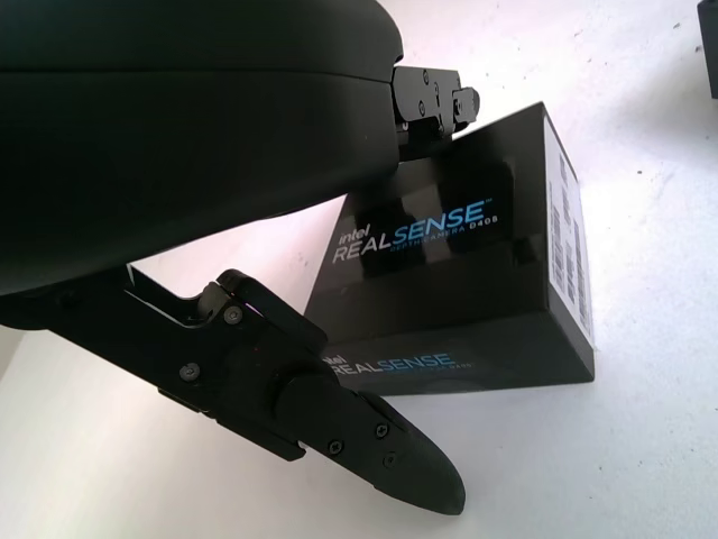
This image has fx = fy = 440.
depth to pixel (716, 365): 11 centimetres
